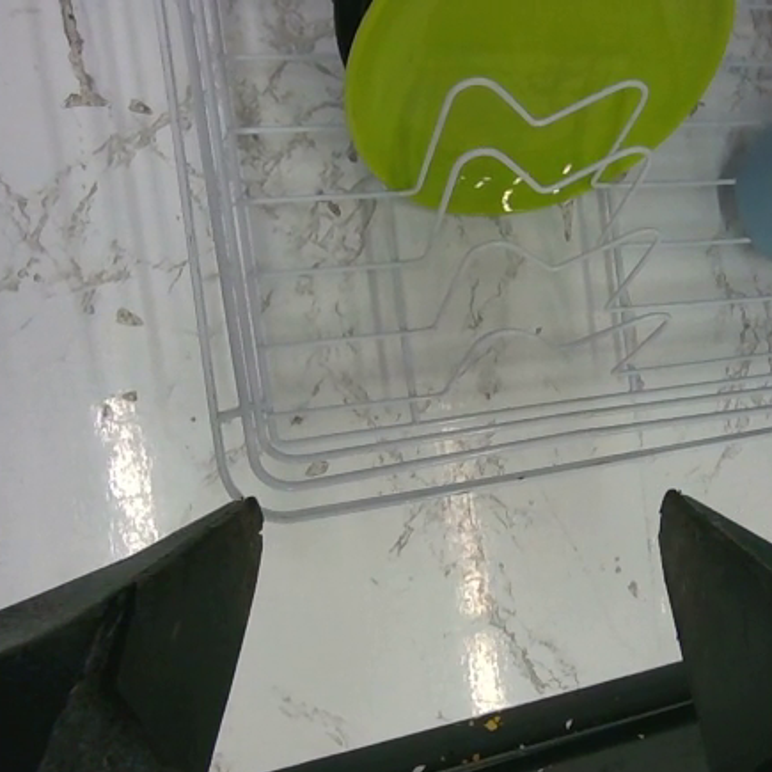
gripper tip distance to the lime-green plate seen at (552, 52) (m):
0.187
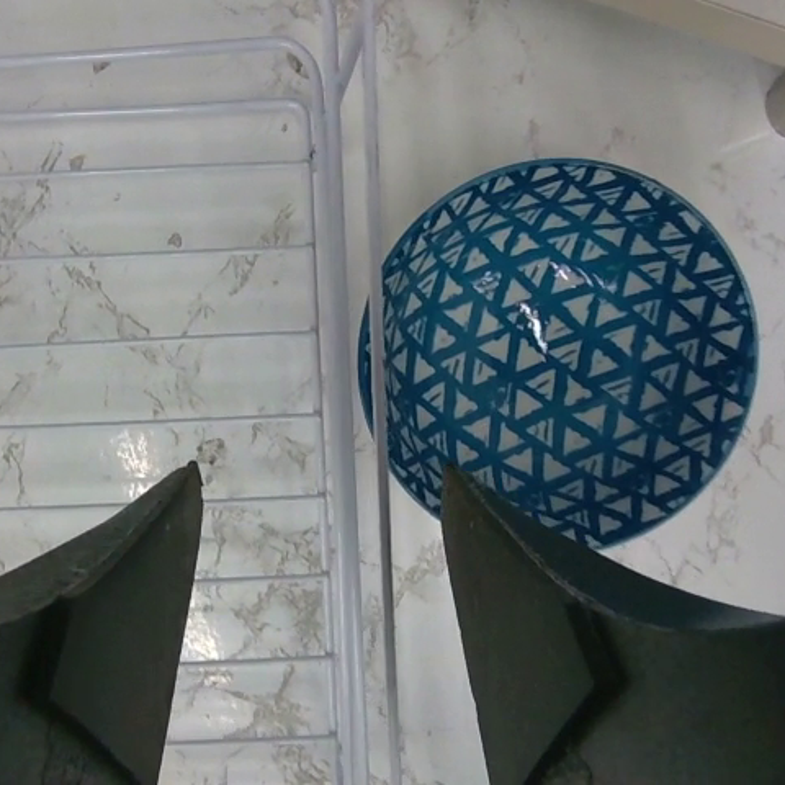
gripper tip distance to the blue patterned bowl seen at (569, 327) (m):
0.129
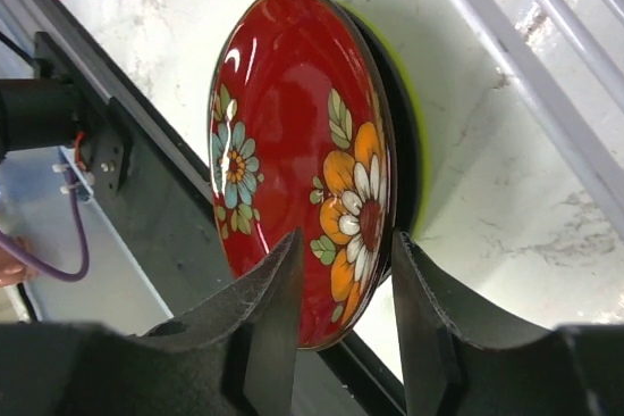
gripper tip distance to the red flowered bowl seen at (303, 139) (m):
0.084
